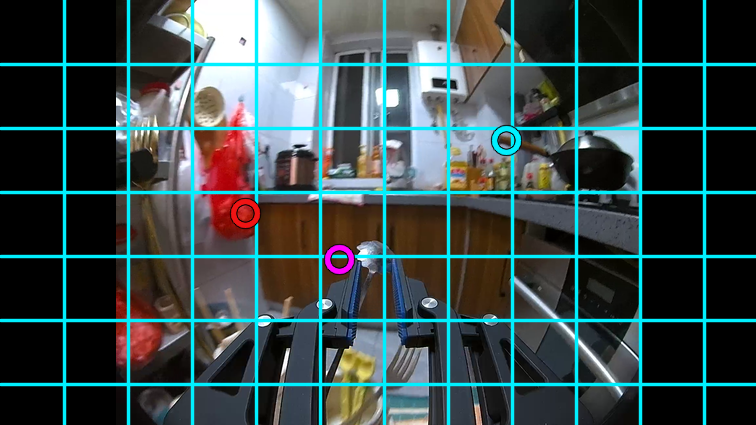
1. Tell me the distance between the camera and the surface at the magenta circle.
roughly 39.7 inches
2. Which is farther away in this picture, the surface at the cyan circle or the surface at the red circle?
the surface at the red circle
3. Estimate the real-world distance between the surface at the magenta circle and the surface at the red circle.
roughly 21.0 inches
